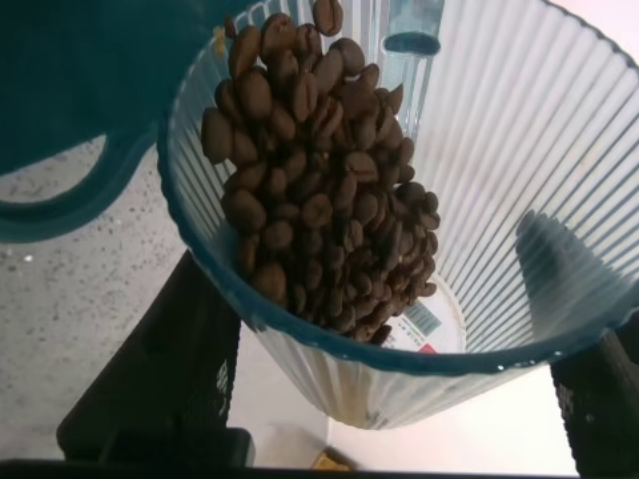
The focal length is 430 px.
- Relative to the camera, is the surface at (606,413) farther off than the surface at (15,414)?
- nope
- Which of the surface at (144,101) and the surface at (8,337) is at the front, depth-wise? Reply in plain English.
- Looks like the surface at (144,101).
- Which is further off, the surface at (148,53) or the surface at (156,178)? Reply in plain English.
- Looks like the surface at (156,178).
- What's the camera's distance to the surface at (179,347) (centimeters)? Roughly is fine. Reply in plain English.
- The camera is 8 cm from the surface at (179,347).
- Find the distance between the surface at (144,101) and the surface at (148,53). Measure in centimeters. Roughly is fine. Reply in plain English.
- They're about 2 cm apart.
